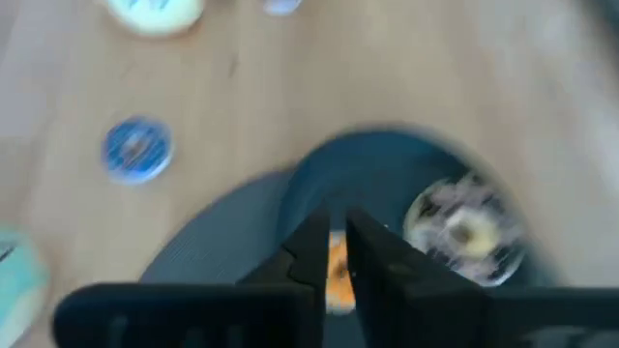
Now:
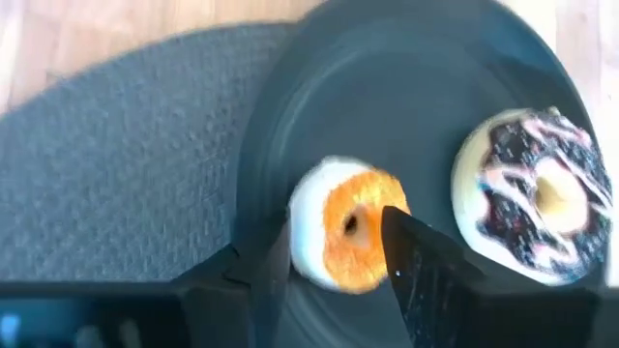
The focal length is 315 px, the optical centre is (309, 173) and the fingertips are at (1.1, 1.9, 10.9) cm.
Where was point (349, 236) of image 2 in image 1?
[341, 277]
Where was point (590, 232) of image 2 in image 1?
[502, 248]
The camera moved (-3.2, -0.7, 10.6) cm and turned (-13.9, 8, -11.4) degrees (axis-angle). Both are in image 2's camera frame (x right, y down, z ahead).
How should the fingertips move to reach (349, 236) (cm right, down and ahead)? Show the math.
In image 1: (341, 277)
Lens distortion: small
With the camera's turn undone = (341, 277) rotated by (13.9, -8, 11.4) degrees = (284, 197)
Shift in x = 284 - 349 = -65 px
Pixels from centre = 284 - 309 = -25 px
Depth = (focal length * move right - pixels from centre * move ahead) / shift = (315 * (-3.2) - (-25) * 10.6) / (-65) = (-1008 - (-265)) / (-65) = -743 / (-65) = 11.4 cm
Right of the camera = (x - centre x) * depth / focal length = (349 - 309) * 11.4 / 315 = 1.4 cm
Down from the camera = (y - centre y) * depth / focal length = (236 - 173) * 11.4 / 315 = 2.3 cm
Offset = (right, down, depth) - fingertips = (1.4, 2.3, 11.4) - (1.1, 1.9, 10.9) = (0.3, 0.4, 0.5) cm
Would the fingertips close on that exact spot? yes
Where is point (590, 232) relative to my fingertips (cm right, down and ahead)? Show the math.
In image 1: (502, 248)
Lens distortion: small
With the camera's turn undone = (502, 248) rotated by (13.9, -8, 11.4) degrees = (431, 197)
Shift in x = 431 - 590 = -159 px
Pixels from centre = 431 - 309 = 122 px
Depth = (focal length * move right - pixels from centre * move ahead) / shift = (315 * (-3.2) - 122 * 10.6) / (-159) = (-1008 - 1293.2) / (-159) = -2301.2 / (-159) = 14.5 cm
Right of the camera ≈ 13.1 cm
Down from the camera ≈ 2.8 cm
Offset = (right, down, depth) - fingertips = (13.1, 2.8, 14.5) - (1.1, 1.9, 10.9) = (12.0, 0.9, 3.6) cm
Would the fingertips close on that exact spot? no
